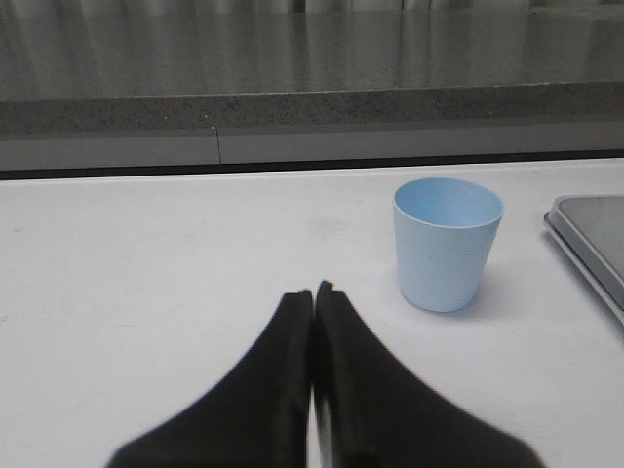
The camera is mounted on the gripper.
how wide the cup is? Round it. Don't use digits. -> seven centimetres
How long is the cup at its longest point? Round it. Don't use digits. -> ten centimetres
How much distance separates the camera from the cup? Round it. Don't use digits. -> thirty-two centimetres
